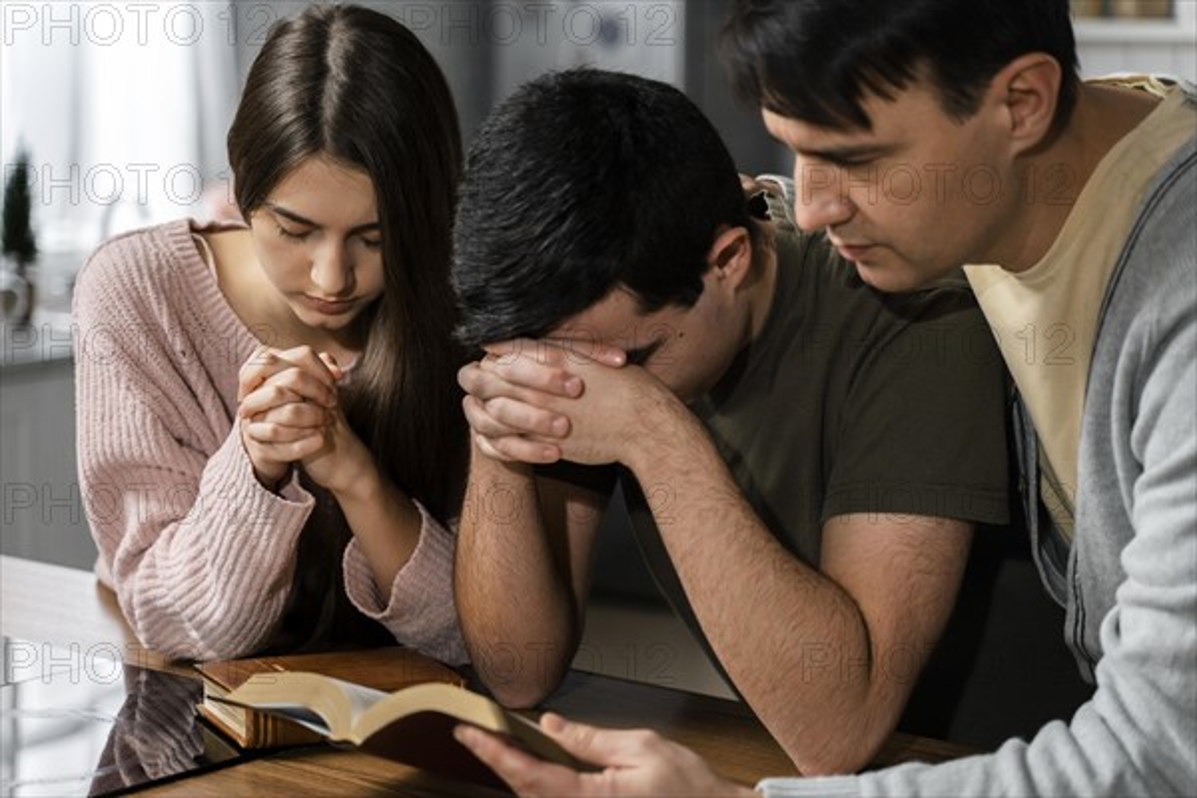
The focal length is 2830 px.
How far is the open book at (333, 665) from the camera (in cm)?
213.9
